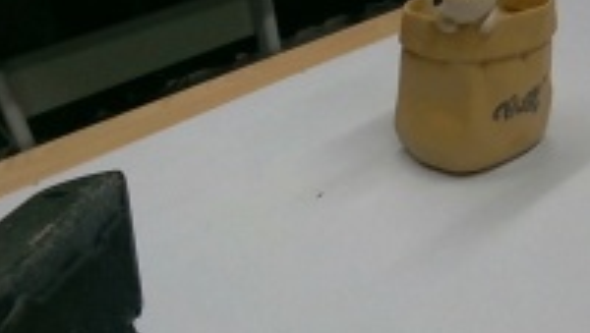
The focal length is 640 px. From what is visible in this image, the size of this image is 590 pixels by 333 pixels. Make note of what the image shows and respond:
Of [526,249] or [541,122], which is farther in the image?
[541,122]

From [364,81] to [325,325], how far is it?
0.812 ft

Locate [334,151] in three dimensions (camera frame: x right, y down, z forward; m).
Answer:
(0.024, -0.008, 0.373)

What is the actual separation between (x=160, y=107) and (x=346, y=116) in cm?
17.4

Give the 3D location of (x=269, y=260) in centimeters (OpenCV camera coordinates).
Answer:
(-1.1, 4.3, 28.9)

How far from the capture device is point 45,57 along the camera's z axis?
5.491 feet

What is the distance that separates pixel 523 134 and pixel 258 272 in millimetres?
153

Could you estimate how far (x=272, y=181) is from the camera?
0.35 metres

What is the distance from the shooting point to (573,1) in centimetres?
55.4

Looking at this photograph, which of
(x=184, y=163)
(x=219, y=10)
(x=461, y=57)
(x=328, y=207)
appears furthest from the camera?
(x=219, y=10)

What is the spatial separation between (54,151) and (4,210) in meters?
0.11

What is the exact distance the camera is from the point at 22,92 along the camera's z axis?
5.432ft

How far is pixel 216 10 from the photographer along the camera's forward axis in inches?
74.85

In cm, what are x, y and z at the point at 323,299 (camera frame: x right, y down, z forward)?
(1.2, 5.5, 26.0)

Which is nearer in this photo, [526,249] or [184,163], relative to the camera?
[526,249]

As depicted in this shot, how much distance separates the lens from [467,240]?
27.9 cm

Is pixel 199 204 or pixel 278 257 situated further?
pixel 199 204

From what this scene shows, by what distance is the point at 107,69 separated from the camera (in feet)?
5.81

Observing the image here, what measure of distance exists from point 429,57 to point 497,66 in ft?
0.11

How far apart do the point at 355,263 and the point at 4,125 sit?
152.0cm

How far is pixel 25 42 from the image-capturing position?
65.57 inches

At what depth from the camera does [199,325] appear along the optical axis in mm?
258

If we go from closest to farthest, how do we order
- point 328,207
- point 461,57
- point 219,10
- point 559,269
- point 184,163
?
1. point 559,269
2. point 461,57
3. point 328,207
4. point 184,163
5. point 219,10
